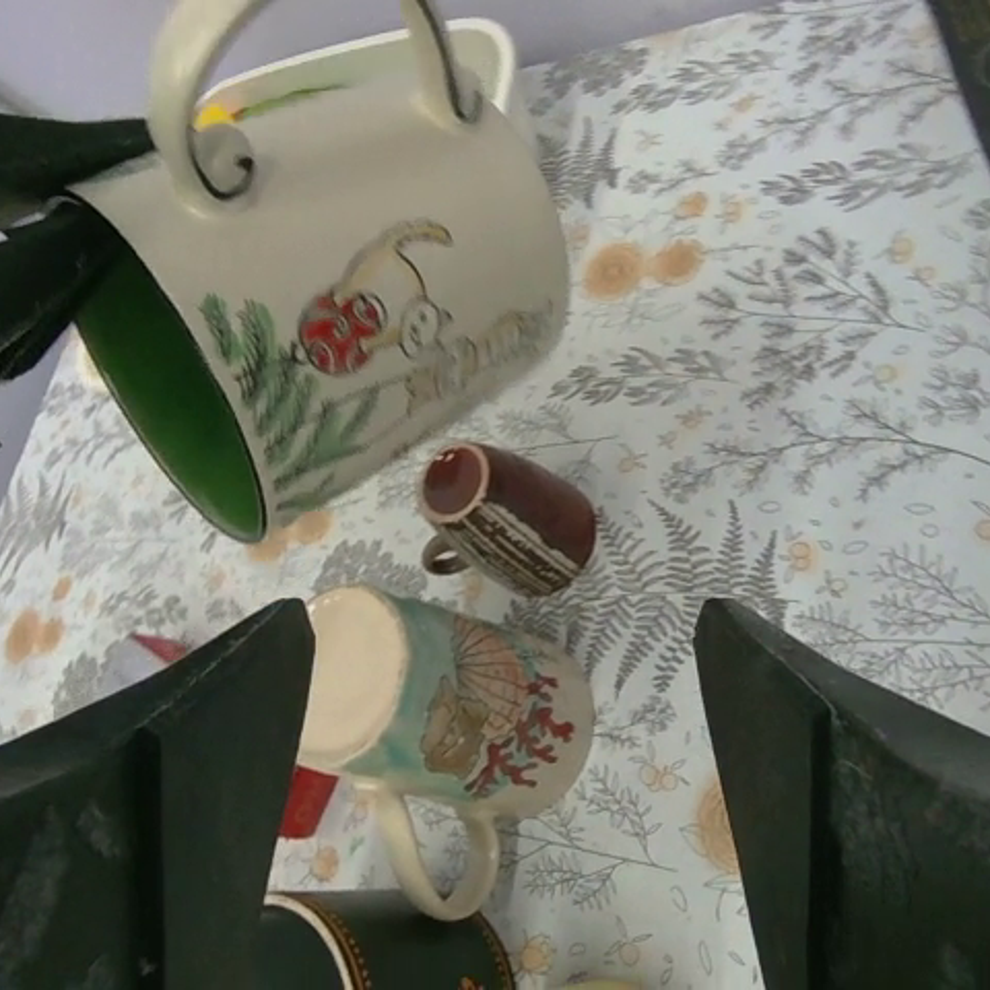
(1) If the items were numbered upward starting from the bottom of the picture, which of the handle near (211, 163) or the brown cup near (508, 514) gets the larger number?
A. the handle
B. the brown cup
Solution: A
(2) Suppose a hand passes sideways just in front of the lens, blocking the brown cup earlier than the handle. From which side, right or left, did it enter?
A. right
B. left
Solution: A
(3) Once the picture is given a quarter turn to the right, is the handle positioned higher or lower than the brown cup?
A. higher
B. lower
Solution: A
(4) If pixel size alone were used to judge real size, would that method overestimate or underestimate the brown cup relative to the handle?
A. underestimate
B. overestimate
Solution: A
